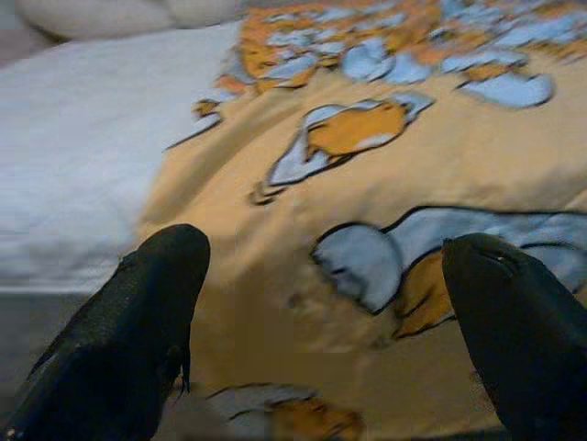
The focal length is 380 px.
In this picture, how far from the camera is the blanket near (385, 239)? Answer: 40.6 cm
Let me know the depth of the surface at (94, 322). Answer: 6.0 cm
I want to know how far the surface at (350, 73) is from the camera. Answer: 64.3 cm
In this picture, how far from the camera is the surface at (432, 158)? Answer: 42.8 cm
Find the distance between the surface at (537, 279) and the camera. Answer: 7.1 cm
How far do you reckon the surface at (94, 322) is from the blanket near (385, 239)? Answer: 37.0 cm
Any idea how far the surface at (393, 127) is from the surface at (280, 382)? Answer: 37.0 cm
